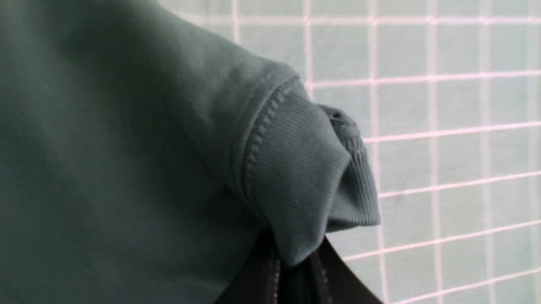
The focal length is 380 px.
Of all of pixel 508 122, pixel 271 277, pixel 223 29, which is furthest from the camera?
pixel 508 122

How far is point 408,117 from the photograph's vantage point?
0.292 m

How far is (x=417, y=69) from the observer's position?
29.2 cm

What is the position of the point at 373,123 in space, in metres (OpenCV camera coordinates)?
(0.070, -0.026, 0.283)

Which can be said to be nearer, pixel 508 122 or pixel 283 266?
pixel 283 266

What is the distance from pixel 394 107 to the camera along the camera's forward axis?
288mm

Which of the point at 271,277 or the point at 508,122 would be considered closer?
the point at 271,277

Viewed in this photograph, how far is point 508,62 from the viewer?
31.7 cm

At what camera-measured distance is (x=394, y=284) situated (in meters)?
0.293

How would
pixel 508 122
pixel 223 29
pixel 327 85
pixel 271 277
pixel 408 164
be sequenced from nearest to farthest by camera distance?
pixel 271 277 → pixel 223 29 → pixel 327 85 → pixel 408 164 → pixel 508 122

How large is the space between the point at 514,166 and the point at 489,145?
3.1cm

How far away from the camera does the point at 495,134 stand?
0.316 m

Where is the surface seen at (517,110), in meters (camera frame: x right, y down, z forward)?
(0.200, -0.040, 0.322)

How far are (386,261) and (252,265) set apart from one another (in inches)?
8.79

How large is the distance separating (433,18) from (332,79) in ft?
0.315

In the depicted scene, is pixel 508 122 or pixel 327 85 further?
pixel 508 122

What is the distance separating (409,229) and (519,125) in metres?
0.134

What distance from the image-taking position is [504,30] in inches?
12.36

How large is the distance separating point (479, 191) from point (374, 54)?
14.3cm

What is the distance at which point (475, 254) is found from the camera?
315mm

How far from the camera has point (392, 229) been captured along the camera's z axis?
0.291 metres

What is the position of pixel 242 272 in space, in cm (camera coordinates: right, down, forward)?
(-0.8, 2.6, 8.9)

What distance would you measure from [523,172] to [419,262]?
0.123 m
